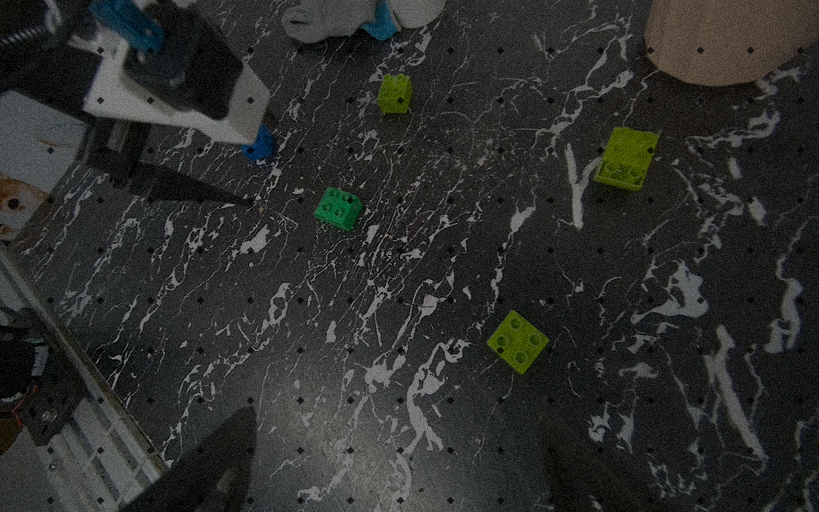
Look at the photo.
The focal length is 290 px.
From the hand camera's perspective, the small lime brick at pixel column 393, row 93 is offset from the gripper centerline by 9.9cm up.
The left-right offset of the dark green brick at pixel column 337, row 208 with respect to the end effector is 6.4cm left.
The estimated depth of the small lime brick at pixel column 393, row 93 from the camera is 31.9cm.
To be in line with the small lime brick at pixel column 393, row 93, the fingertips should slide 0.8cm left.
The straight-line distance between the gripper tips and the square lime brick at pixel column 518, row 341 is 14.8cm.
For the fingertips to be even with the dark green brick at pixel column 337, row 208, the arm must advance 22.2cm.
